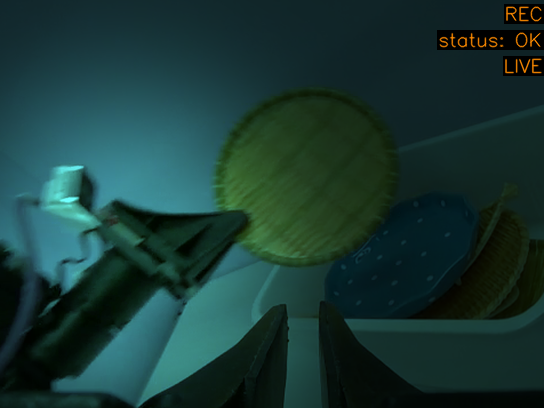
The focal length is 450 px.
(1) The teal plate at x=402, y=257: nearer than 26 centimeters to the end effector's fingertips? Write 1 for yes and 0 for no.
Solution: 0
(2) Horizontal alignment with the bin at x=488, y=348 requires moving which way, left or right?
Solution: The answer is right.
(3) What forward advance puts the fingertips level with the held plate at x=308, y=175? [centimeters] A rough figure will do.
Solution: Around 25 centimeters to go.
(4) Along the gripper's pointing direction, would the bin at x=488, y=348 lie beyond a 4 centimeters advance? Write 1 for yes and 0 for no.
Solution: 1
